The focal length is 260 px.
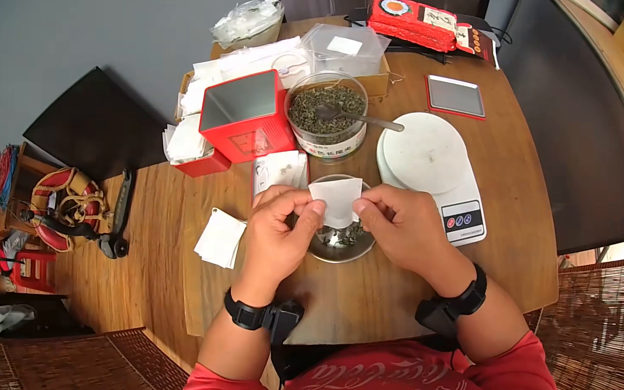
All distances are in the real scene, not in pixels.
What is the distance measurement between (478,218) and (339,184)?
9.42 inches

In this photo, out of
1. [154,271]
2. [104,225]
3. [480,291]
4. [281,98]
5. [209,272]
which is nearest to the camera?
[480,291]

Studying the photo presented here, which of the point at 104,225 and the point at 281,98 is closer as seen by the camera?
the point at 281,98

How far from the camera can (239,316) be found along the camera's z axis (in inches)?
11.19

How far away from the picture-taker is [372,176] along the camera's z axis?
15.79 inches

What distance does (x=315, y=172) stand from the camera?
0.42 m

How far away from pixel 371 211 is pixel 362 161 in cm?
14.5

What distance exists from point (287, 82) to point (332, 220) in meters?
0.24

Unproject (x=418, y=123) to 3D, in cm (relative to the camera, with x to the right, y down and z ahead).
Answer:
(16.6, -11.5, 37.3)

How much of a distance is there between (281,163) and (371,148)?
0.15 metres

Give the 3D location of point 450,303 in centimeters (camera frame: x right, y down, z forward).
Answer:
(16.9, 12.8, 26.0)

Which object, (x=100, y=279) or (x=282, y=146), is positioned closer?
(x=282, y=146)

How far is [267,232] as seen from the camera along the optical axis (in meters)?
0.28

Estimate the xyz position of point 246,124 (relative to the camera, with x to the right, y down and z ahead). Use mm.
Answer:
(-89, -98, 338)

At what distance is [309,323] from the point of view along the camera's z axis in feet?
1.16

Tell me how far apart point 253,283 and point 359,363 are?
0.25 m

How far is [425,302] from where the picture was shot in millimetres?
271

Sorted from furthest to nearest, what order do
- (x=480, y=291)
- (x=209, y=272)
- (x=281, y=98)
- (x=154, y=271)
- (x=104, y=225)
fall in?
(x=104, y=225) > (x=154, y=271) > (x=209, y=272) > (x=281, y=98) > (x=480, y=291)

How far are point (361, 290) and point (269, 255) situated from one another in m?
0.16

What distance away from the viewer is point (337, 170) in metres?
0.41

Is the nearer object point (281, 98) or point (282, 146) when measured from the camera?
point (281, 98)

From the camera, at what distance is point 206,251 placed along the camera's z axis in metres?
0.39

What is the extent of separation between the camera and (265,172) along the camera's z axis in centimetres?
42.6
